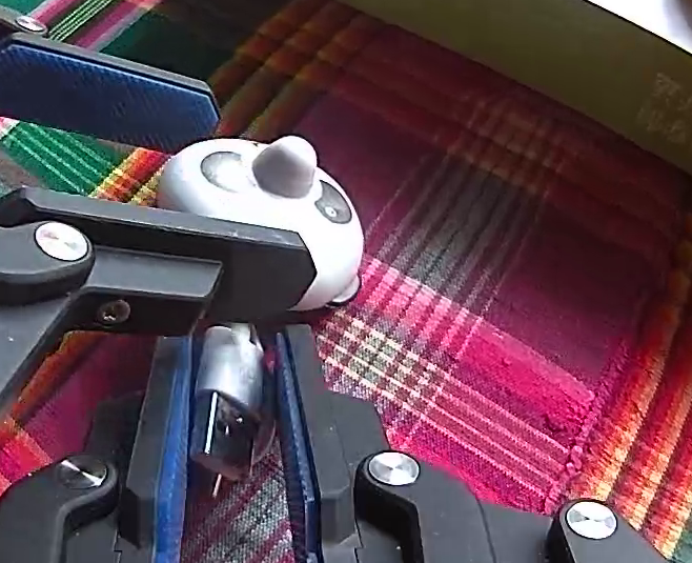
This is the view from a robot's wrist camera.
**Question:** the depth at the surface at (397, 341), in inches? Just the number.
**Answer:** 5.4

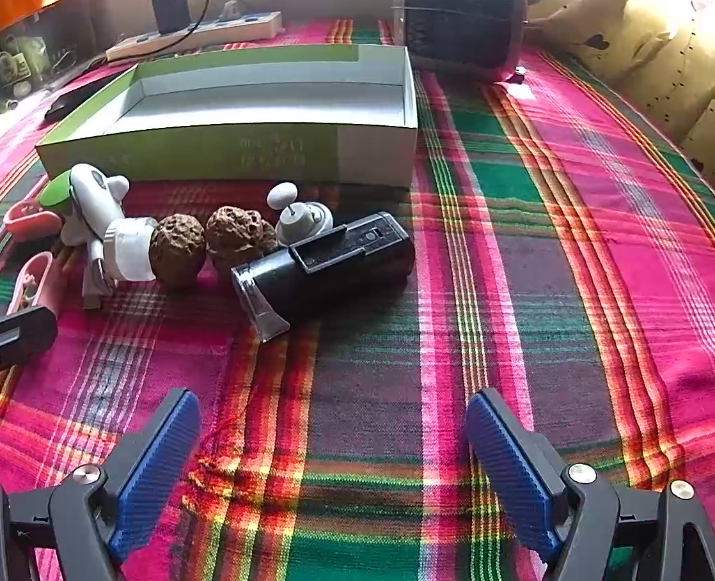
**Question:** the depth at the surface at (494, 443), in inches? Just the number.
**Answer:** 3.6

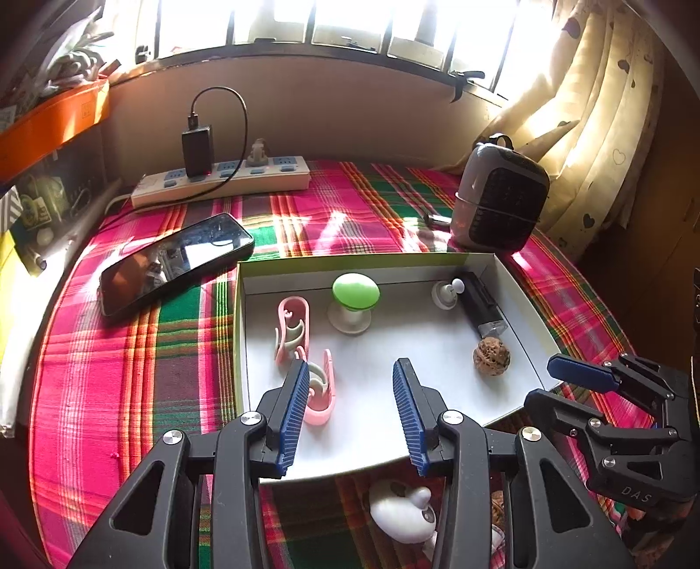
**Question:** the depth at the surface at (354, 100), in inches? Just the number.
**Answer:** 15.5

